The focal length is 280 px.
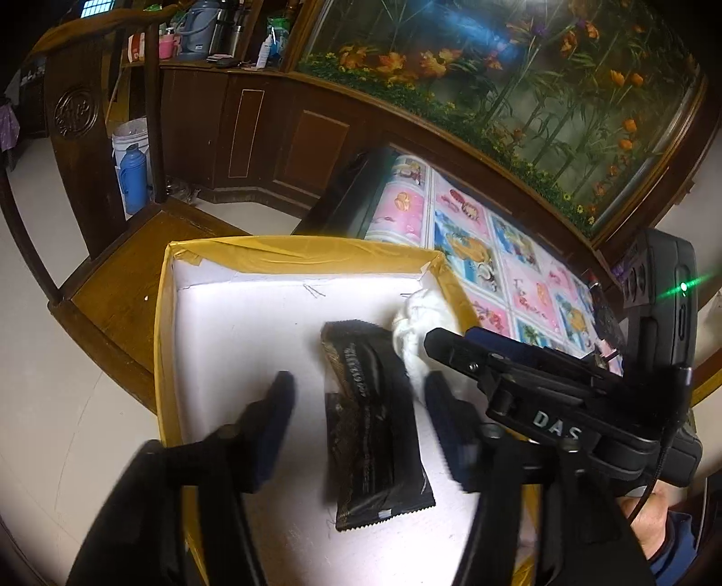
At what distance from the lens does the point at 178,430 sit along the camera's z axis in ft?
0.365

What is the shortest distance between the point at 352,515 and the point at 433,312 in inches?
5.46

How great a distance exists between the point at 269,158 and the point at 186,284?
1.292 metres

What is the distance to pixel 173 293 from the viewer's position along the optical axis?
0.495ft

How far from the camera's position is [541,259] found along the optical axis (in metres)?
0.524

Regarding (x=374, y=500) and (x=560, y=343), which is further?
(x=560, y=343)

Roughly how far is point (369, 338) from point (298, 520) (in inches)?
4.91

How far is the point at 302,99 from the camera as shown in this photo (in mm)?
950

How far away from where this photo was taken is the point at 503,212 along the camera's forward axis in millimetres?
589

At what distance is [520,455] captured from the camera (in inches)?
2.50

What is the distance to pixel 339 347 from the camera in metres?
0.162

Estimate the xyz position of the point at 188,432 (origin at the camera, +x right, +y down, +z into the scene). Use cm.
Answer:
(-9.7, 7.3, 12.4)

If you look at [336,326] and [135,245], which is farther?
[135,245]

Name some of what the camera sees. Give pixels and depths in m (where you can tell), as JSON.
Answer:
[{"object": "dark cabinet", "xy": [280, 131], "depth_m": 1.080}, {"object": "crumpled white cloth", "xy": [420, 316], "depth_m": 0.183}, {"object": "black soft packet", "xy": [375, 433], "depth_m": 0.141}, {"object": "wooden chair", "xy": [118, 280]}, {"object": "blue flask", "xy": [133, 178]}]

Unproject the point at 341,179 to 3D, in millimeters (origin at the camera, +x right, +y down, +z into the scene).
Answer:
(-29, -193, 400)

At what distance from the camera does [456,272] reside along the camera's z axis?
1.117 feet

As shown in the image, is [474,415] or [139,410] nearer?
[474,415]

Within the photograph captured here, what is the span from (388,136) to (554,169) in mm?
854
